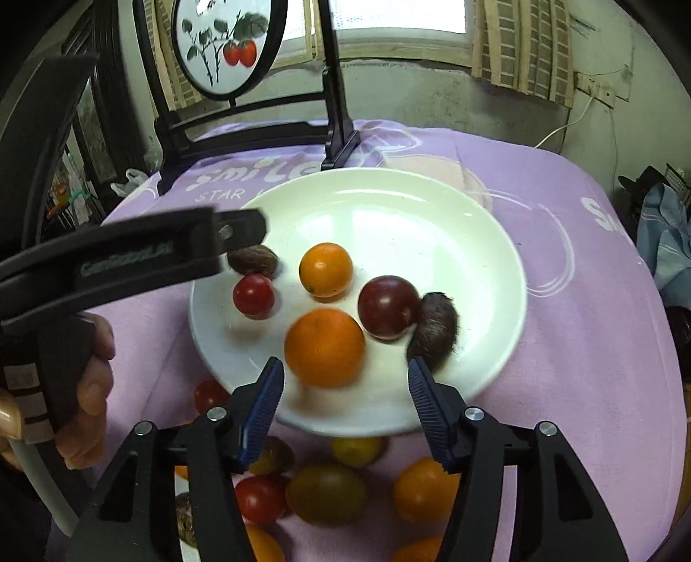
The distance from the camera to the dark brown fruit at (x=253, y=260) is 0.20 m.
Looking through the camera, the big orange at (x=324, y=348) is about 0.13 m away.
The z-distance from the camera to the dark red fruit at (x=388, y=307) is 0.15 m.
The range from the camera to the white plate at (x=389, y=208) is 0.25 m.
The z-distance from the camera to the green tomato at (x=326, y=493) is 0.10 m.
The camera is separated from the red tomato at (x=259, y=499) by 0.10 m.
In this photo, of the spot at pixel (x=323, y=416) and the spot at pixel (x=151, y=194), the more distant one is the spot at pixel (x=151, y=194).
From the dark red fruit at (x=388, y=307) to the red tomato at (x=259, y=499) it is 0.13 m.
